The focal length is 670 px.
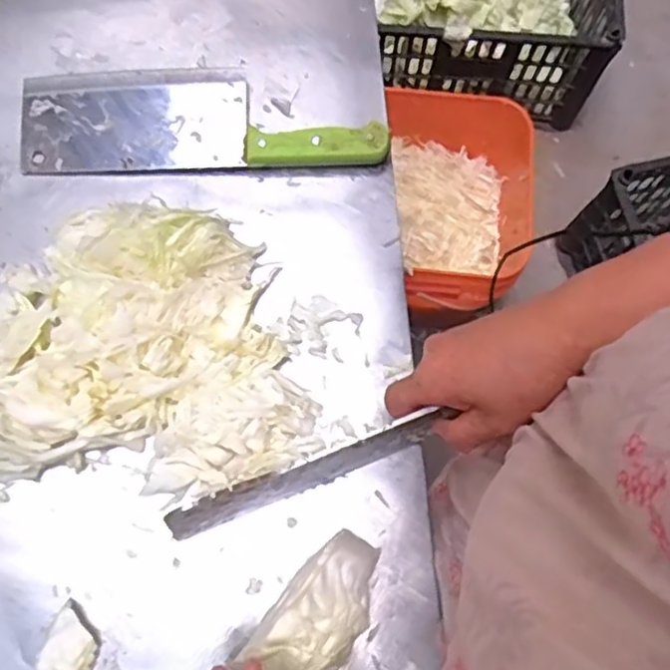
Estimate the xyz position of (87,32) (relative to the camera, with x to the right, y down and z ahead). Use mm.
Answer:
(-203, -248, 552)

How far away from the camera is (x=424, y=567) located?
47.0cm

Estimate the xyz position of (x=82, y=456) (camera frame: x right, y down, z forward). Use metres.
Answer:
(-0.179, 0.086, 0.476)

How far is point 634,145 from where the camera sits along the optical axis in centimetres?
141.3

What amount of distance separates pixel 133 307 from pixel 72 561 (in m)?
0.182

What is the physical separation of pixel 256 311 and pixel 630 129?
3.964 ft

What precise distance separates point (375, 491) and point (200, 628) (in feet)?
0.496

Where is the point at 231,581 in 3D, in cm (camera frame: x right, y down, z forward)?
(-7.1, 17.0, 46.5)

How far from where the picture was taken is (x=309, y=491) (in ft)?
1.575

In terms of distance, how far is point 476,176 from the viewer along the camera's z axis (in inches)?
45.39

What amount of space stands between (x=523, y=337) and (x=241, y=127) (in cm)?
29.5

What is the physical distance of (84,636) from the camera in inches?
17.68

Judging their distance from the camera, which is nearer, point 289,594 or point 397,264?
point 289,594

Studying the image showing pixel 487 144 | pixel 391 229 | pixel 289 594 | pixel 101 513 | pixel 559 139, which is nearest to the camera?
pixel 289 594

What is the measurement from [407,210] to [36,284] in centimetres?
72.9

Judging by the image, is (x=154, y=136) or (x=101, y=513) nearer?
(x=101, y=513)

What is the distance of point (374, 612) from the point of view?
46.0 cm

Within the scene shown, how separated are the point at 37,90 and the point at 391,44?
81.6 centimetres

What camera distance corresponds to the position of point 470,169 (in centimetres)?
115.9

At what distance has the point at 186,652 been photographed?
1.496ft

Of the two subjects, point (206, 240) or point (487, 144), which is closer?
point (206, 240)

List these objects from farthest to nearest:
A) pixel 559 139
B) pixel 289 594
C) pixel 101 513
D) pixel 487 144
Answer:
pixel 559 139
pixel 487 144
pixel 101 513
pixel 289 594

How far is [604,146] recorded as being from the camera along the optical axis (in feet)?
4.580
